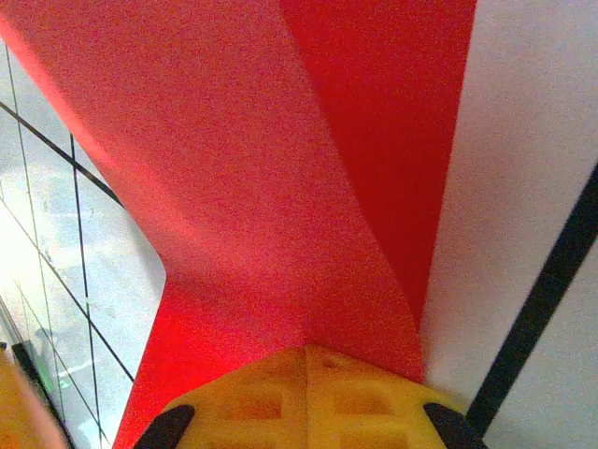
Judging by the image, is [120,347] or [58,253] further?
[58,253]

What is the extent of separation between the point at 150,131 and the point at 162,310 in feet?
0.21

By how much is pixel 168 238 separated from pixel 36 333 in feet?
1.15

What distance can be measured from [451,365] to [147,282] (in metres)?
0.12

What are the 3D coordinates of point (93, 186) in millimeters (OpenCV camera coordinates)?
(-96, -20, 172)

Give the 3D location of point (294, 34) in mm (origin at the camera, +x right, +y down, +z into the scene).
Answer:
(-1, -35, 66)

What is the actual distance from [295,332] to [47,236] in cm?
24.1

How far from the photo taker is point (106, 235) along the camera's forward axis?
0.570 ft

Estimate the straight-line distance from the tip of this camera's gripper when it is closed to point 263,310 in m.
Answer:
0.02

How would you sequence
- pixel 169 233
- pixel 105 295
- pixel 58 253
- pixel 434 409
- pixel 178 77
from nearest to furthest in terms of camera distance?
pixel 434 409 < pixel 178 77 < pixel 169 233 < pixel 105 295 < pixel 58 253

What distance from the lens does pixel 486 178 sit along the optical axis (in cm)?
5.6

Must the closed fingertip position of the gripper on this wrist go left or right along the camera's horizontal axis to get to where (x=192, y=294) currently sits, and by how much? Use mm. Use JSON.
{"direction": "left", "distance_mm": 38}

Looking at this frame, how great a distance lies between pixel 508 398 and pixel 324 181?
0.163 ft

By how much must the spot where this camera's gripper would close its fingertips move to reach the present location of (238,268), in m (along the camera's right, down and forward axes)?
(-0.018, -0.023, 0.008)

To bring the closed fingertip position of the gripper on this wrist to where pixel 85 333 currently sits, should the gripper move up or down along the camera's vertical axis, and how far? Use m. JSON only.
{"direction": "down", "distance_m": 0.035}

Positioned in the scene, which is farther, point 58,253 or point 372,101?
point 58,253

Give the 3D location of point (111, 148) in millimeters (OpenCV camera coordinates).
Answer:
(-67, -29, 132)

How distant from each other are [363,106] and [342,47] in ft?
0.03

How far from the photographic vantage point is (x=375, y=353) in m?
0.08

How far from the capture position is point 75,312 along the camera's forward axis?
24.8 centimetres

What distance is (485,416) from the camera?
0.07 meters

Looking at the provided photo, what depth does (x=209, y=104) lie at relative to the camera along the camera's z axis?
0.09 meters

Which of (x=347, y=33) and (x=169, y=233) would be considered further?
(x=169, y=233)

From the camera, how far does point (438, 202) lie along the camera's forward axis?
61 mm

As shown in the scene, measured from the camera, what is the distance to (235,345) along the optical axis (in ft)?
0.37

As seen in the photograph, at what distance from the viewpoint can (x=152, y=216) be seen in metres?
0.13

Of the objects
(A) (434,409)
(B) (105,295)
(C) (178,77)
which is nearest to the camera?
(A) (434,409)
